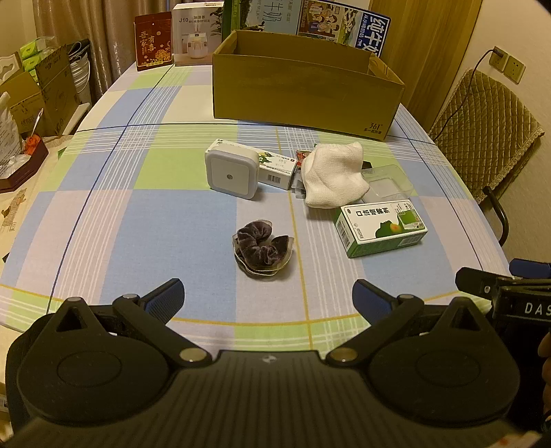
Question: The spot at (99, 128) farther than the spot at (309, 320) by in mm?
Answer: 167

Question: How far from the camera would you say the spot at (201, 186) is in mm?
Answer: 339

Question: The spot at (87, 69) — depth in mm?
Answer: 1041

